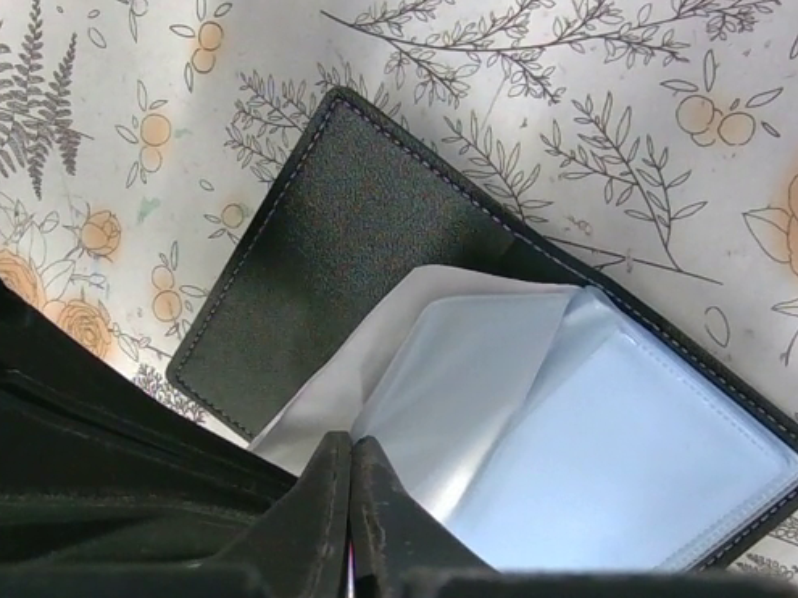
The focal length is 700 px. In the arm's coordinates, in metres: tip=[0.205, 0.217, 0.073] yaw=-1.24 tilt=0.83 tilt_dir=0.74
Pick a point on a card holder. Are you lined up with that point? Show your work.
Card holder: at (371, 211)
Where the gripper would land if lowered vertically: (400, 424)
Offset right in the picture ≈ -0.022 m
Offset up in the picture ≈ 0.056 m
Picture right, in the arm's axes = (cos(yaw), sin(yaw)) = (cos(-1.24), sin(-1.24)) = (0.325, -0.946)
Picture up, in the arm's axes = (-sin(yaw), cos(yaw)) = (0.946, 0.325)
Move = offset right × picture right + offset up × picture up = -0.022 × (0.325, -0.946) + 0.056 × (0.946, 0.325) = (0.046, 0.039) m
Target = tip + move = (0.205, 0.217) + (0.046, 0.039) = (0.251, 0.256) m
Length of the move = √(0.046² + 0.039²) = 0.060 m
Lined up (within 0.02 m)? 0.060 ≥ 0.02, so no
